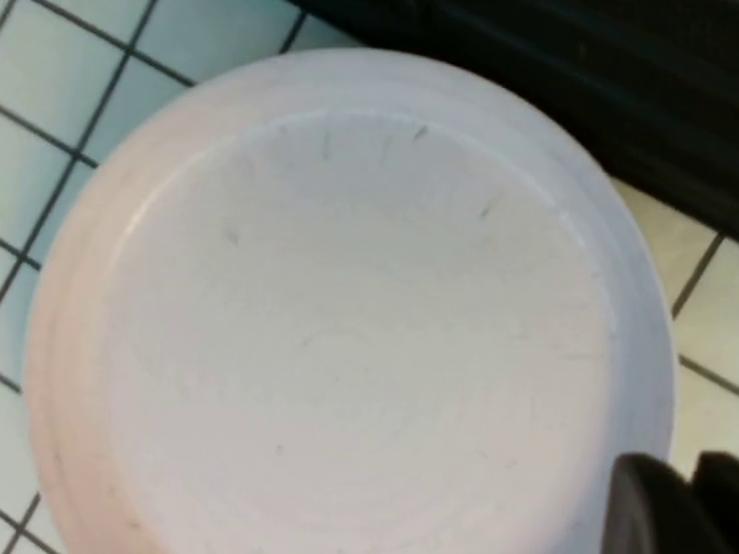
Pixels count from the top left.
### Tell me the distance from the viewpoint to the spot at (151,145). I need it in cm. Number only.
29.7

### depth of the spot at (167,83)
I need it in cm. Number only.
32.3

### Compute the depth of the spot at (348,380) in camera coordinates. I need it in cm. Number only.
29.4

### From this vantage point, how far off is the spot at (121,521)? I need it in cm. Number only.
29.6

